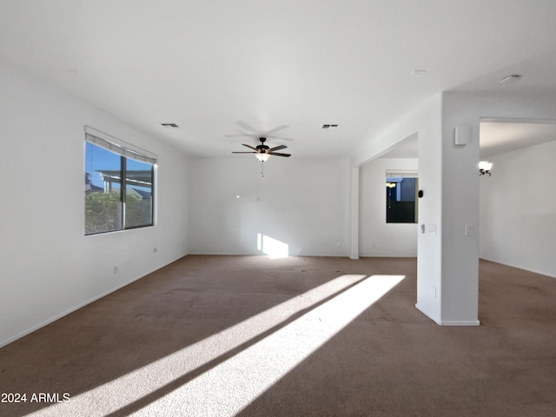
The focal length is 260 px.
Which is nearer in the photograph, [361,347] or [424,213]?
[361,347]

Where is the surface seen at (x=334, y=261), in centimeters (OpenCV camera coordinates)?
(135, 129, 626)

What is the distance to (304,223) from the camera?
7062mm

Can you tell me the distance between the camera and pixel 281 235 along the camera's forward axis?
7.07 metres

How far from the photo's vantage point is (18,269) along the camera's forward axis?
2.49m

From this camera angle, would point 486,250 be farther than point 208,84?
Yes

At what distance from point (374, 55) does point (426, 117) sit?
56.9 inches

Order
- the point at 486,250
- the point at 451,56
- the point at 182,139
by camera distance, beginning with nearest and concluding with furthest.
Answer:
1. the point at 451,56
2. the point at 182,139
3. the point at 486,250

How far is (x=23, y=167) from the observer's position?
2551 mm

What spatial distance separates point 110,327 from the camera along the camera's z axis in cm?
275

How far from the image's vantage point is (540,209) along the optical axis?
5359 mm

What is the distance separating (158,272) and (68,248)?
2.21 meters

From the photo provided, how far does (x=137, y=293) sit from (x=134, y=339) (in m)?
1.51

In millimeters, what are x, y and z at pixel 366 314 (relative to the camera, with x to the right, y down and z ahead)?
(1068, 1289, 3145)

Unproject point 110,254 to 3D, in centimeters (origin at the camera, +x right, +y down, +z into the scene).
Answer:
(-248, 68, 385)

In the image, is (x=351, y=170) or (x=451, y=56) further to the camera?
(x=351, y=170)

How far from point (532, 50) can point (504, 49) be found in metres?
0.25

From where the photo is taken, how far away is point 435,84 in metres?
2.76

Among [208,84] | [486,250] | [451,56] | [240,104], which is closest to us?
[451,56]

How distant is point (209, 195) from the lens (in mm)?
7105

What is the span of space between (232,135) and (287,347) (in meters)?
3.71

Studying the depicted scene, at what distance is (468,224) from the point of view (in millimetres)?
2918

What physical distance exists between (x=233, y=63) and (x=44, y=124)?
2.15m
